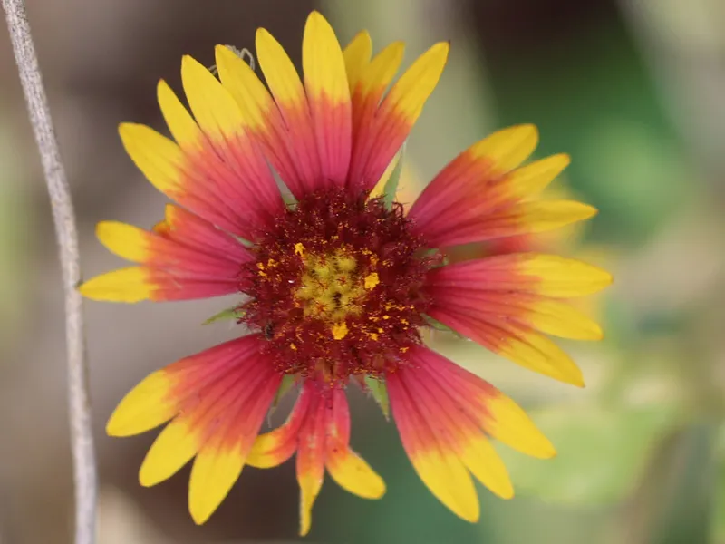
<question>The petal located at 524,275 — depth?
(a) 0.102 m (b) 0.792 m (c) 0.202 m (d) 0.400 m</question>
<answer>(a) 0.102 m</answer>
<question>The bicolor petal located at 517,308 — depth?
(a) 0.368 m (b) 0.103 m (c) 0.696 m (d) 0.195 m</question>
<answer>(b) 0.103 m</answer>
<question>The indian blanket flower located at 337,273 — depth?
(a) 0.208 m (b) 0.104 m</question>
<answer>(b) 0.104 m</answer>
